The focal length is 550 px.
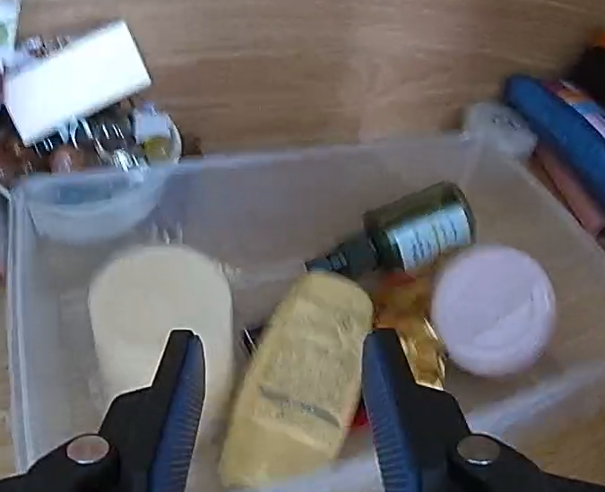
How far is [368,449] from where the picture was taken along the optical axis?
23.7 centimetres

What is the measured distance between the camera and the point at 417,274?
0.916ft

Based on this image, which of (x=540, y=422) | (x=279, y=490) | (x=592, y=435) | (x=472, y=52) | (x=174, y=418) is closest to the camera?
(x=174, y=418)

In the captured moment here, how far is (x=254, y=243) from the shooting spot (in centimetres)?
29.6

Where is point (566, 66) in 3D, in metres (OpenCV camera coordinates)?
(0.246, -0.161, 0.448)

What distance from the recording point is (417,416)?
0.289ft

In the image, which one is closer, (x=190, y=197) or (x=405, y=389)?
(x=405, y=389)

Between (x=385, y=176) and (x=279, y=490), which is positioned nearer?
(x=279, y=490)

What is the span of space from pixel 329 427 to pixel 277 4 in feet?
0.829

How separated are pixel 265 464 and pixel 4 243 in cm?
18.0

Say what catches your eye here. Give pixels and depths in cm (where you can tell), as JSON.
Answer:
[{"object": "yellow tube", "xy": [300, 382], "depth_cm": 21.8}, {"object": "clear plastic bin", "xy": [520, 176]}, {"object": "cream candle", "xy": [157, 312], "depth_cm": 19.1}, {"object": "green dropper bottle", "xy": [412, 228], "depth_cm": 28.5}, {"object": "pink jar", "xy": [492, 312], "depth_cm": 24.5}]

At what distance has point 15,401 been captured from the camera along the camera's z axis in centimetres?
14.9

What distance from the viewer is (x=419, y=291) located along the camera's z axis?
0.266 meters

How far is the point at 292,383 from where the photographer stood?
0.217 m

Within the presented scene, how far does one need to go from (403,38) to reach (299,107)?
0.092 m

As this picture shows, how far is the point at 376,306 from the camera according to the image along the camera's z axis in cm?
26.5

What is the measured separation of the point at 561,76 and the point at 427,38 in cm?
16.4

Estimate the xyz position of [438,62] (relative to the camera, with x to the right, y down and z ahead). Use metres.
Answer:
(0.106, -0.140, 0.399)
